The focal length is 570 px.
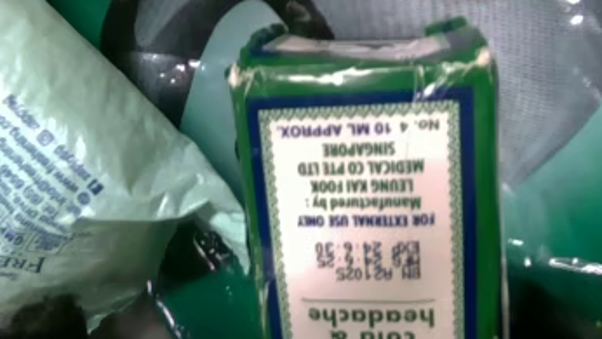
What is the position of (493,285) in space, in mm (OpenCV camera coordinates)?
(24, 14, 71)

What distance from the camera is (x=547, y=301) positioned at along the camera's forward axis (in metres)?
0.093

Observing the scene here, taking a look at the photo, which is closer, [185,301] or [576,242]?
[576,242]

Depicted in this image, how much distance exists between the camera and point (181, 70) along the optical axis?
9.7cm

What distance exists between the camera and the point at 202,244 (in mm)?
107

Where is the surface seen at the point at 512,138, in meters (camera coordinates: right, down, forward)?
(0.033, -0.005, 0.088)

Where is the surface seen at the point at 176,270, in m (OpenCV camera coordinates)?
(-0.024, 0.019, 0.111)

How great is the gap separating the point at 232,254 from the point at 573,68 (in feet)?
0.217

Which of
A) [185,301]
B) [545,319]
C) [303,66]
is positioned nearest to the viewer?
[303,66]

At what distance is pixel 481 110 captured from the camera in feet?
0.206

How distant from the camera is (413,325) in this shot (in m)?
0.073

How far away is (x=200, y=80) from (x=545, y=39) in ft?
0.184

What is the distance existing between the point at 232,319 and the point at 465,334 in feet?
0.172

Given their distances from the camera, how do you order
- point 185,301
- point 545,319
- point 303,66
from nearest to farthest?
point 303,66
point 545,319
point 185,301

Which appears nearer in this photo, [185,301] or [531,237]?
[531,237]

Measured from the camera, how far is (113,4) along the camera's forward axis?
9.6 centimetres

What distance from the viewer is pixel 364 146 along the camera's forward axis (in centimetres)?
6.6

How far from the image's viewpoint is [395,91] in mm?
63

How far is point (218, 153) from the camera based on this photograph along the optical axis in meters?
0.099

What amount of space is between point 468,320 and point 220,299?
0.054 meters

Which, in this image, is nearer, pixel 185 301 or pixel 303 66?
pixel 303 66

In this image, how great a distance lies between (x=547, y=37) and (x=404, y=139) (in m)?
0.036

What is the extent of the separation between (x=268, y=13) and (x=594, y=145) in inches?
2.18
